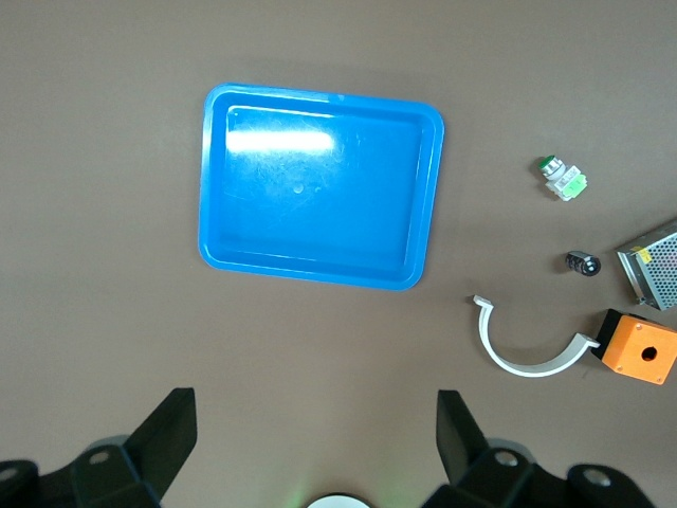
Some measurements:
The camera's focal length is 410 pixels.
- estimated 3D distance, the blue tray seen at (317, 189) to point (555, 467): 23.6 inches
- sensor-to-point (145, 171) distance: 24.1 inches
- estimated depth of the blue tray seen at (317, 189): 23.8 inches
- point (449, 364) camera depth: 25.6 inches
